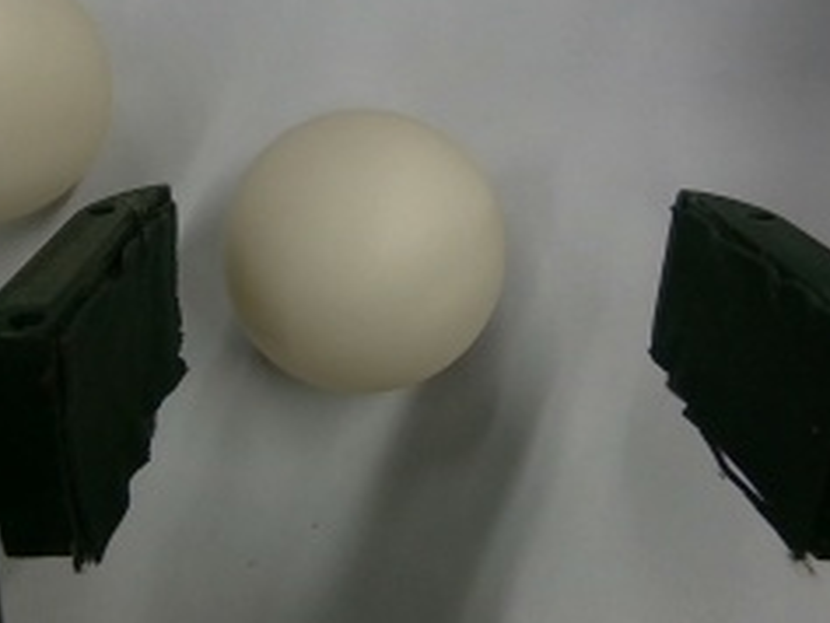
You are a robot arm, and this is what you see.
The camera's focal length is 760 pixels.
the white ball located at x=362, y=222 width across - 4 centimeters
